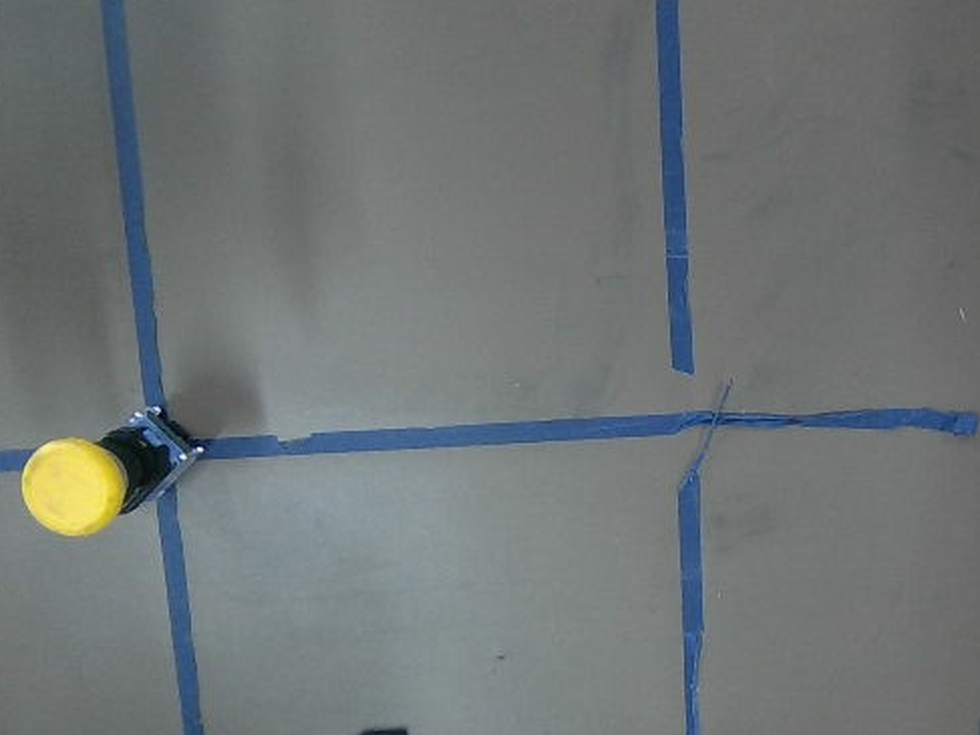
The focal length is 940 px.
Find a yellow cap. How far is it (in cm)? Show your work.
Position in the image: (73, 480)
Edges: (23, 488), (125, 488)
Apparent size = 125 - 23 = 102 px
Physical size ≈ 3.8 cm
Distance from the camera = focal length * physical size / apparent size = 940 * 3.8 / 102 = 35.0 cm
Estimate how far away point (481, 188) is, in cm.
41.3
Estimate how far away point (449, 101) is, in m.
0.41
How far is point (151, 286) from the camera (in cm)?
41.9
